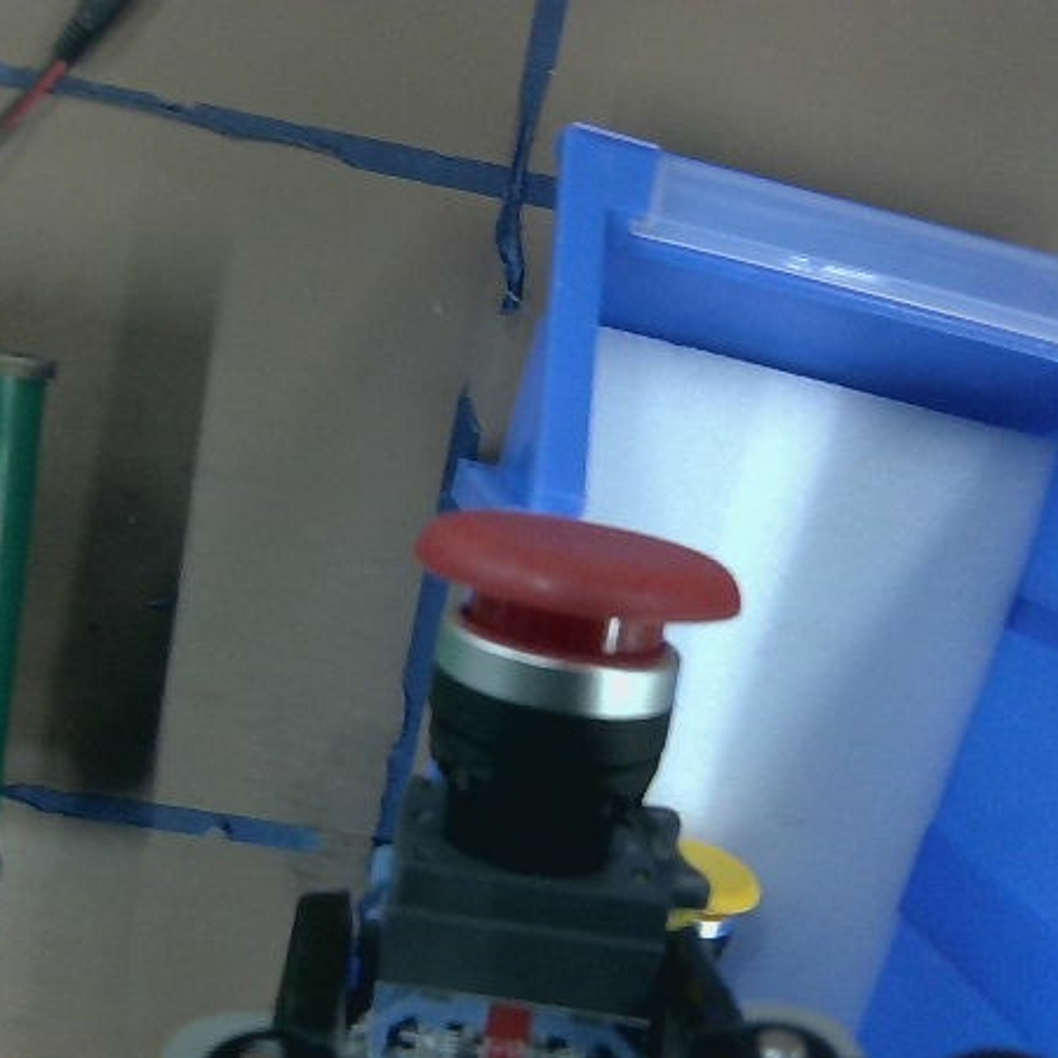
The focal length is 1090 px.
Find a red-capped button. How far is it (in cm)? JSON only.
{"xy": [567, 588], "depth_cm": 13.3}
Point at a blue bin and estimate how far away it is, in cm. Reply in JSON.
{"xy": [1021, 951], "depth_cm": 32.7}
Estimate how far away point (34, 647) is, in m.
0.382
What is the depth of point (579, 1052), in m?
0.138
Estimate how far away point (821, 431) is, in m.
0.350
